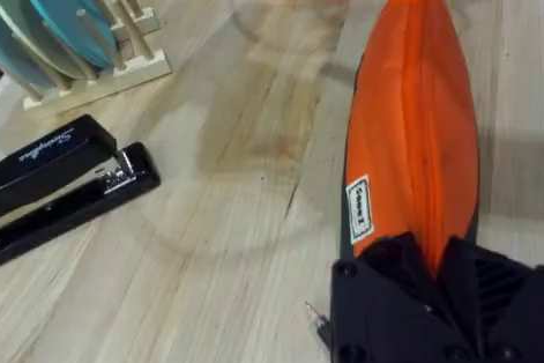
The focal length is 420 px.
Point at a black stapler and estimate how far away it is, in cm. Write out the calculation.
Position in the image: (67, 154)
Opposite edges: (18, 150), (59, 233)
Size in the image = √((59 - 18)² + (233 - 150)²) = 93 px
True size ≈ 6.5 cm
Distance from the camera = focal length · true size / size in the image = 420 · 6.5 / 93 = 29.4 cm
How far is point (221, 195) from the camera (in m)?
0.311
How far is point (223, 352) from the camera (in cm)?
25.7
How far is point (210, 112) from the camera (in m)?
0.352
